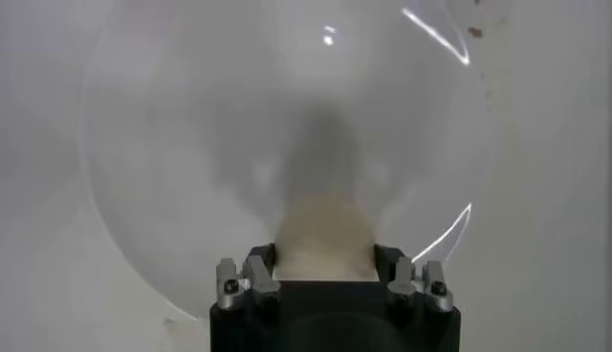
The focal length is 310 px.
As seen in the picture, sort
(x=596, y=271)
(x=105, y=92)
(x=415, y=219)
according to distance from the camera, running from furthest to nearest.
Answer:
(x=596, y=271) > (x=415, y=219) > (x=105, y=92)

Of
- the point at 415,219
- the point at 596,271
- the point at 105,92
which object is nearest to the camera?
the point at 105,92

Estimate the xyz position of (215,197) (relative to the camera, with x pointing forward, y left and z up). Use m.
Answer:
(0.255, 0.076, -0.016)

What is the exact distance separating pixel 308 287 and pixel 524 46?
309 mm

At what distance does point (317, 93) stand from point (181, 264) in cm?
17.9

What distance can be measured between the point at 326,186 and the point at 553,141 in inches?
9.19

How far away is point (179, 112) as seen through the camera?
0.247 meters

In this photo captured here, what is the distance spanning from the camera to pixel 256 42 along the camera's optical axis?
0.255 metres

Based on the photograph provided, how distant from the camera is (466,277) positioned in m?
0.293

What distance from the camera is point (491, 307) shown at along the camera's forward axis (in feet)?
0.981

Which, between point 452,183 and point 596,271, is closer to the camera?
point 452,183

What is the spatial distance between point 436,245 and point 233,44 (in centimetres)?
24.6

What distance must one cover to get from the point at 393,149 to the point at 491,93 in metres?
0.115

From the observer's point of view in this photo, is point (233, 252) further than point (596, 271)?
No

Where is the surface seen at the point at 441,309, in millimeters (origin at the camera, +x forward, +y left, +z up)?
(146, -62, -62)

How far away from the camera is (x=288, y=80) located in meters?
0.261

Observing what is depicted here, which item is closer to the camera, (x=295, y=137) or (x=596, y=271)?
(x=295, y=137)

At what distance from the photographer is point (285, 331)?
13.0 centimetres

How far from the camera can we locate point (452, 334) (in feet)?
0.443

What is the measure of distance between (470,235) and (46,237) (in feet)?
1.177

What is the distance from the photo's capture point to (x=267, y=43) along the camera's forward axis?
25.6 centimetres

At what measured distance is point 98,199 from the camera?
230 mm

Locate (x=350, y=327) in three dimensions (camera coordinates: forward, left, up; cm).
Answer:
(13.2, -1.7, -6.3)
